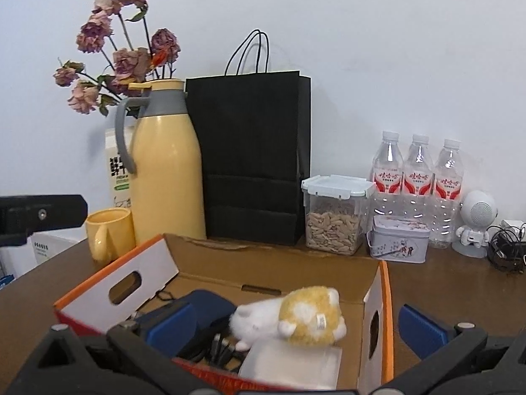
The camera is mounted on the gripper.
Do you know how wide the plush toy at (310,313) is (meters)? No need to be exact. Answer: roughly 0.05 m
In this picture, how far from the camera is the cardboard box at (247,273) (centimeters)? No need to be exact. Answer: It's roughly 44 cm from the lens.
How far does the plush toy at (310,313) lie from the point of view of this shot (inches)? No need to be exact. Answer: Roughly 10 in.
